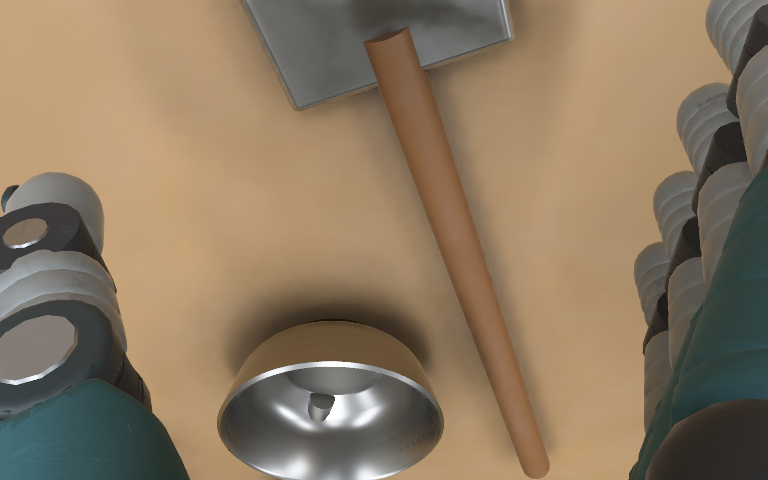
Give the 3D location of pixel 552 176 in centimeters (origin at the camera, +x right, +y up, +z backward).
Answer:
(7.8, 2.9, -28.3)

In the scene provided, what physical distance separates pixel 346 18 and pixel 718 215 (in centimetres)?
15.2

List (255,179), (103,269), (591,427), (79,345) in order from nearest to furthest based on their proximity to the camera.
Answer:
(79,345) < (103,269) < (255,179) < (591,427)

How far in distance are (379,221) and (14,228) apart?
0.19 m

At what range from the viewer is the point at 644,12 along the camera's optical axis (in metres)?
0.23

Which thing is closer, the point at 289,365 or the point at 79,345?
the point at 79,345

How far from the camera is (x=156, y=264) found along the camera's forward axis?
31.1 cm

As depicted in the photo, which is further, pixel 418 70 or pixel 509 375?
pixel 509 375

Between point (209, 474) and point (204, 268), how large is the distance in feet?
0.70

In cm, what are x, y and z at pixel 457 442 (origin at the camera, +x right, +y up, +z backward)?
(5.2, -14.4, -43.4)

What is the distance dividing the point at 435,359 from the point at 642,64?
0.664 feet

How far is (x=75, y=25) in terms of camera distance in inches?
9.03

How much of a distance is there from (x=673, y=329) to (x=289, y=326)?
0.26 meters

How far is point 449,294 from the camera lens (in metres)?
0.33

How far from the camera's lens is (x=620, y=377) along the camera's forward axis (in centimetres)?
39.0

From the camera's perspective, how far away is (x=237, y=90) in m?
0.25

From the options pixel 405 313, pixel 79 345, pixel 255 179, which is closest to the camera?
pixel 79 345

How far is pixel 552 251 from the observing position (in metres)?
0.32

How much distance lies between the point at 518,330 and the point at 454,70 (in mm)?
170

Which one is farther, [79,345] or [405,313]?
[405,313]

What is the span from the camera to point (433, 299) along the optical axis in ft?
1.10

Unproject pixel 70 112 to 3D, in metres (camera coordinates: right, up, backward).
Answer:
(-0.130, 0.053, -0.253)

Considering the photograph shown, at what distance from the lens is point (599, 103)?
25.9cm
